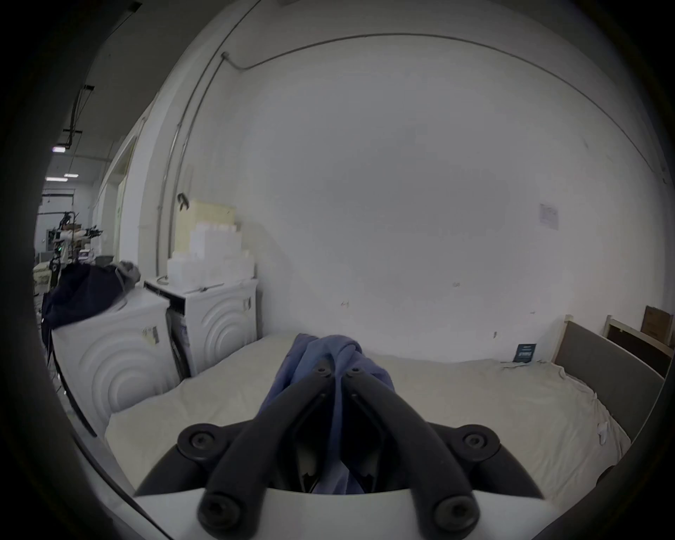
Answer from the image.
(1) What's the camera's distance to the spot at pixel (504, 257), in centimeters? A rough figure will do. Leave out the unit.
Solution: 90
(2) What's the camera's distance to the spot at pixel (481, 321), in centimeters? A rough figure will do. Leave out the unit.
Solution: 97
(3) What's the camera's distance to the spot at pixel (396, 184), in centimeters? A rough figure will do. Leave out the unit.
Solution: 106
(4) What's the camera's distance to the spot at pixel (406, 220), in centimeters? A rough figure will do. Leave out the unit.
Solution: 106
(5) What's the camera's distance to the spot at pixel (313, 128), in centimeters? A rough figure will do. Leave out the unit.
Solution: 118
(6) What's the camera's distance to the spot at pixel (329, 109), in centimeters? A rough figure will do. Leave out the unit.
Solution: 112
